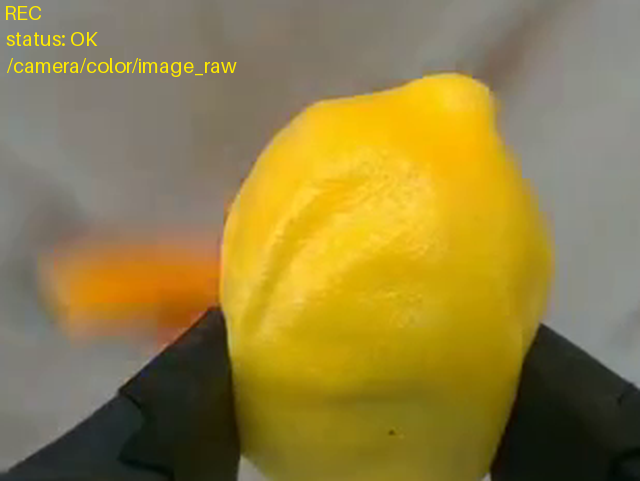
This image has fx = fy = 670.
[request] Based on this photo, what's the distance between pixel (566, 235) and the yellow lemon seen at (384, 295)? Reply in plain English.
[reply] The 3D distance between pixel (566, 235) and the yellow lemon seen at (384, 295) comes to 5.4in.
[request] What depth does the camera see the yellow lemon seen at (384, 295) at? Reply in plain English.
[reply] From where the picture was taken, the yellow lemon seen at (384, 295) is about 3.1in away.
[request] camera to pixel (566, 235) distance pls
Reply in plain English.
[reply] Pixel (566, 235) lies at roughly 7.9in from the camera.
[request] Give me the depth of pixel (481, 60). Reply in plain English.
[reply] The depth of pixel (481, 60) is 6.7in.
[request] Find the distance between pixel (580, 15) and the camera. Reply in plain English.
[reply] The range from the camera to pixel (580, 15) is 6.9in.
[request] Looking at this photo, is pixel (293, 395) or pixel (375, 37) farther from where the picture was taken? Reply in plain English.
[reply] Checking pixel (293, 395) against pixel (375, 37), the farther from the camera turns out to be pixel (375, 37).
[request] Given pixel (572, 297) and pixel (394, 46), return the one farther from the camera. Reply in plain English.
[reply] In this photo, of pixel (572, 297) and pixel (394, 46), the more distant one is pixel (572, 297).
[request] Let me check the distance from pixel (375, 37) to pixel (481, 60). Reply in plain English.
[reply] A straight line from pixel (375, 37) to pixel (481, 60) would be 1.2in long.
